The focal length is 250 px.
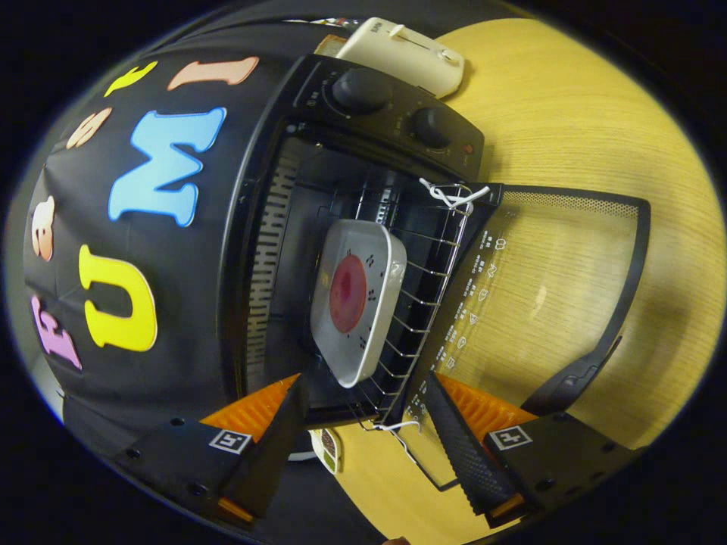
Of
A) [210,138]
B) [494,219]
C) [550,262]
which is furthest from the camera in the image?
[210,138]

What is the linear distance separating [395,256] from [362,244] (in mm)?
47

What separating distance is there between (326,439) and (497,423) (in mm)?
466

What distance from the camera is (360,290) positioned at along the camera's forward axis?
0.19 meters

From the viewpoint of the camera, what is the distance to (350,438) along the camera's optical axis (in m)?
0.33

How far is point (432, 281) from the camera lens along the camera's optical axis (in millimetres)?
180

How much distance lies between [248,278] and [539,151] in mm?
243

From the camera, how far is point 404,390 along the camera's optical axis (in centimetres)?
19.4

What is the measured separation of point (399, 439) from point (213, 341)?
21.72 inches

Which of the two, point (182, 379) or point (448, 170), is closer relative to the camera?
point (448, 170)

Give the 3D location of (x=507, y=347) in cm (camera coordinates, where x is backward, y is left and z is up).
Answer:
(-15.7, -10.8, -6.4)

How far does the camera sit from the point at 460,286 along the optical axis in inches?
7.93

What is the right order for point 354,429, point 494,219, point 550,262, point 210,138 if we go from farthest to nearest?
point 210,138 > point 354,429 > point 494,219 > point 550,262

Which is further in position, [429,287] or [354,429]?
[354,429]

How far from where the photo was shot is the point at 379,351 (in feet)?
0.57

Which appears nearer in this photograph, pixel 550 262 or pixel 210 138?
pixel 550 262

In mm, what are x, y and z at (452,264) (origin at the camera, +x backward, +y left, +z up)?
(-163, -61, 7)

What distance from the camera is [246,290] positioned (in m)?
0.14

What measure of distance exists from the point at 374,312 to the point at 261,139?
0.14 meters

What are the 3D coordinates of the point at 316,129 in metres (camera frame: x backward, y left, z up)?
(-0.119, 0.028, 0.095)

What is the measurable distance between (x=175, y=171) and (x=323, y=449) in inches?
32.62

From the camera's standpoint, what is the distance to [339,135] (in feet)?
0.41

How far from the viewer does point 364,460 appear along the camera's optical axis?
290 millimetres
